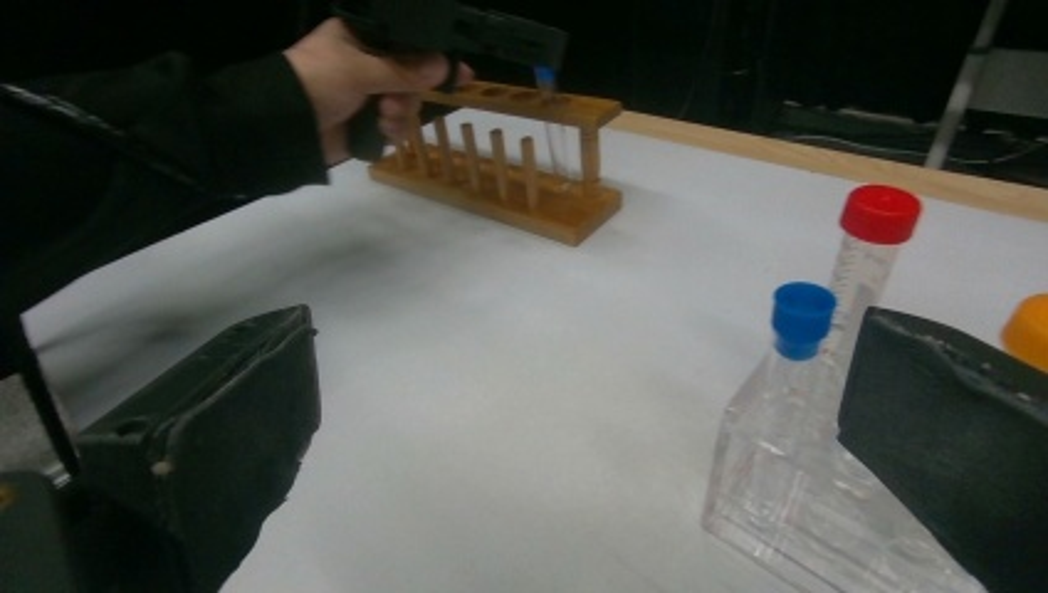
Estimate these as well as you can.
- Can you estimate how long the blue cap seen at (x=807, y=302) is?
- around 2.2 centimeters
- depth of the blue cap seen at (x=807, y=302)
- around 15.1 centimeters
